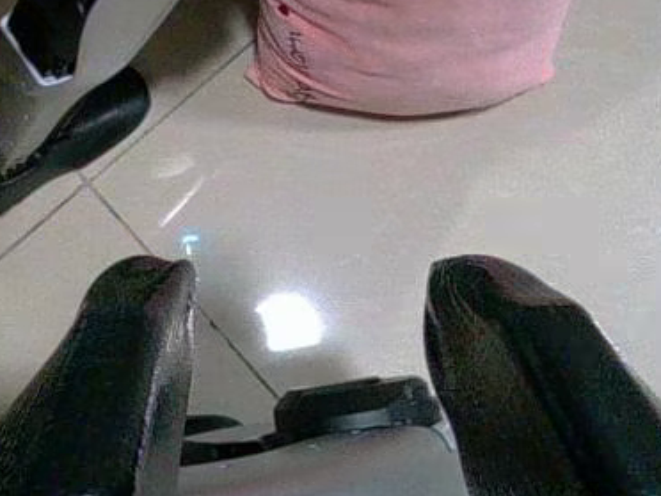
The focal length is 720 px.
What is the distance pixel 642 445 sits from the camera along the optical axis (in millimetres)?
64

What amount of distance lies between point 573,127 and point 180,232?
363 millimetres

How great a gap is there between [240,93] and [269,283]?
0.562 ft

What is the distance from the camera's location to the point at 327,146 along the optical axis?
0.643 meters

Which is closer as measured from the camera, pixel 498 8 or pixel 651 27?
pixel 498 8

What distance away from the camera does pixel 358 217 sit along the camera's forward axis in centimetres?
64.0

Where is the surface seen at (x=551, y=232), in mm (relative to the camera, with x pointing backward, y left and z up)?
(-660, -192, 15)

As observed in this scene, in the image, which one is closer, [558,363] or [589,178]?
[558,363]

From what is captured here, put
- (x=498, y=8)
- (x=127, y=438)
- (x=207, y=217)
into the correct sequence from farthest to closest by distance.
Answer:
(x=207, y=217) → (x=498, y=8) → (x=127, y=438)

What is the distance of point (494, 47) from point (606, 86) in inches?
7.03

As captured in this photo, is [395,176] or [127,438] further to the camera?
[395,176]

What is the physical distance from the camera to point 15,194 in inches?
23.52

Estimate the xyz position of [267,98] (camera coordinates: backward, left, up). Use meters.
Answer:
(-0.644, 0.058, 0.134)

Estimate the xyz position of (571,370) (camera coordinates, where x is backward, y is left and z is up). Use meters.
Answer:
(-0.070, -0.022, -0.011)

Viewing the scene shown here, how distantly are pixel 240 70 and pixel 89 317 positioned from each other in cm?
59.3

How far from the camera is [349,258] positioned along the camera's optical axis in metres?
0.636

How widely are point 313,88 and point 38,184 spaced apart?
0.825ft

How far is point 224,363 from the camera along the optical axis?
0.618m

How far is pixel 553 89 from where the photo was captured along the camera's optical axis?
2.198 feet

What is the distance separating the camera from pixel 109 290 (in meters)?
0.081

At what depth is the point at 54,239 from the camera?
2.009 feet

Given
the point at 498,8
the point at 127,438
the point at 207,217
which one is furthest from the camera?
the point at 207,217
